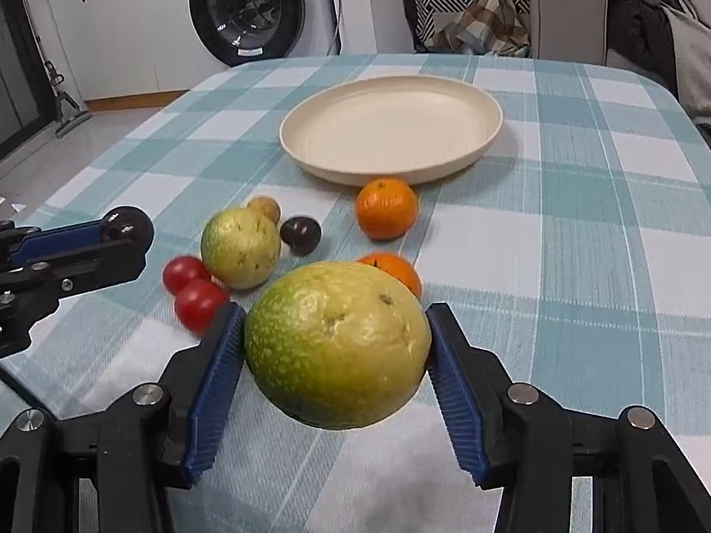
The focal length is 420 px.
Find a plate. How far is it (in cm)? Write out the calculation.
Pixel: (390, 133)
Opposite edges: (279, 137), (502, 124)
Size in pixels = √((502 − 279)² + (137 − 124)²) = 223 px
Physical size ≈ 20.7 cm
Depth = focal length × physical size ÷ size in pixels = 420 × 20.7 ÷ 223 = 39.0 cm
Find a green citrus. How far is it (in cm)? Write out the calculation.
Pixel: (240, 248)
Opposite edges: (205, 229), (275, 264)
Size in pixels = √((275 − 205)² + (264 − 229)²) = 78 px
Physical size ≈ 4.9 cm
Depth = focal length × physical size ÷ size in pixels = 420 × 4.9 ÷ 78 = 26.4 cm
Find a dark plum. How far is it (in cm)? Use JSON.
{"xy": [299, 234], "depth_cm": 27.4}
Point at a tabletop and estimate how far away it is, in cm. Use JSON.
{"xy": [620, 220], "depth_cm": 25.2}
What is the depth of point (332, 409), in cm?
9.5
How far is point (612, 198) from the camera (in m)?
0.272
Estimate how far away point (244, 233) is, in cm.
24.8
